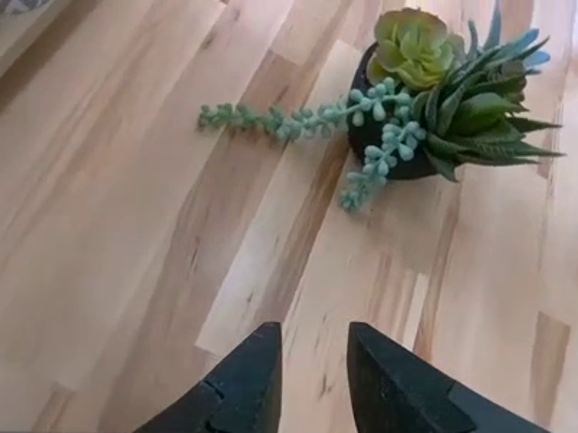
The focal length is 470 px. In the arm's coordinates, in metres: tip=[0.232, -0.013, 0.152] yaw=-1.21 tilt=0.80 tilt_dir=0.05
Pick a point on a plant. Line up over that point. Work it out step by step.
Plant: at (420, 49)
Going straight down, the gripper lands at: (208, 410)
Error right in the picture: about 0.110 m
Error up in the picture: about 0.214 m
Picture right, in the arm's axes = (cos(yaw), sin(yaw)) = (cos(-1.21), sin(-1.21)) = (0.353, -0.936)
Picture up, in the arm's axes = (-sin(yaw), cos(yaw)) = (0.936, 0.353)
Move = error right * picture right + error up * picture up = 0.110 * (0.353, -0.936) + 0.214 * (0.936, 0.353) = (0.239, -0.027) m
Goal = tip + move = (0.232, -0.013) + (0.239, -0.027) = (0.471, -0.040) m
Length of the move = sqrt(0.239^2 + (-0.027)^2) = 0.241 m
Already lined up (within 0.02 m)? 0.241 >= 0.02, so no
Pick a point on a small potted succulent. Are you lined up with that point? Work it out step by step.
Small potted succulent: at (429, 112)
Going straight down, the gripper lands at: (208, 410)
Error right in the picture: about 0.107 m
Error up in the picture: about 0.163 m
Picture right, in the arm's axes = (cos(yaw), sin(yaw)) = (cos(-1.21), sin(-1.21)) = (0.353, -0.936)
Picture up, in the arm's axes = (-sin(yaw), cos(yaw)) = (0.936, 0.353)
Move = error right * picture right + error up * picture up = 0.107 * (0.353, -0.936) + 0.163 * (0.936, 0.353) = (0.190, -0.043) m
Goal = tip + move = (0.232, -0.013) + (0.190, -0.043) = (0.422, -0.056) m
Length of the move = sqrt(0.190^2 + (-0.043)^2) = 0.195 m
Lined up (within 0.02 m)? 0.195 >= 0.02, so no
